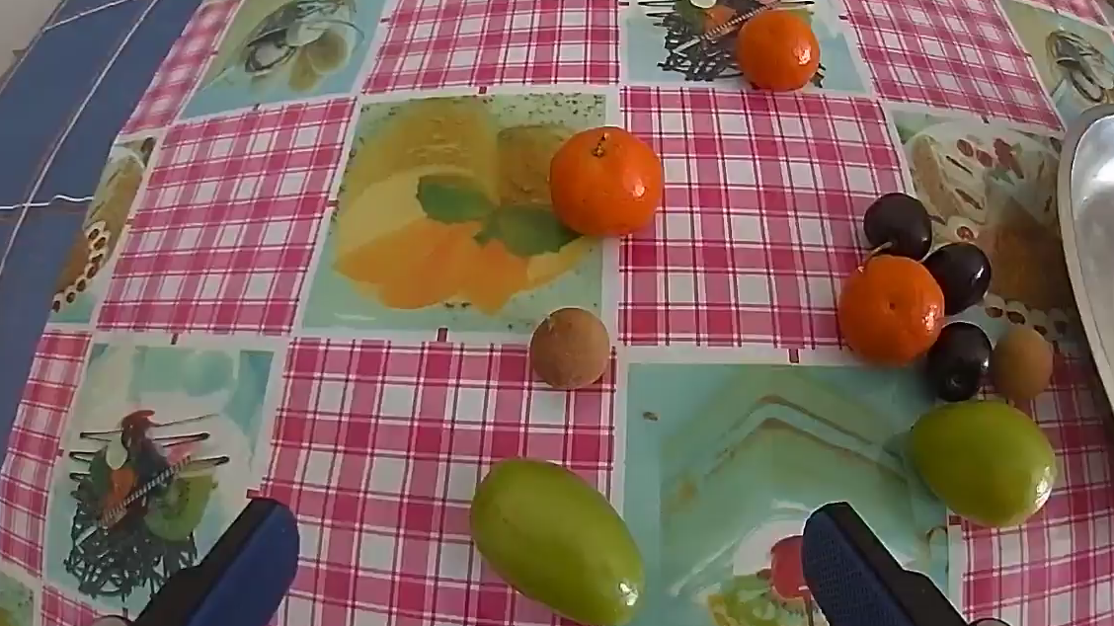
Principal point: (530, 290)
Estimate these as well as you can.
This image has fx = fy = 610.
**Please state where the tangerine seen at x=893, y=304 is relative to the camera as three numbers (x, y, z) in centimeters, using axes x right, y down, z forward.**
11.0, -0.7, 16.9

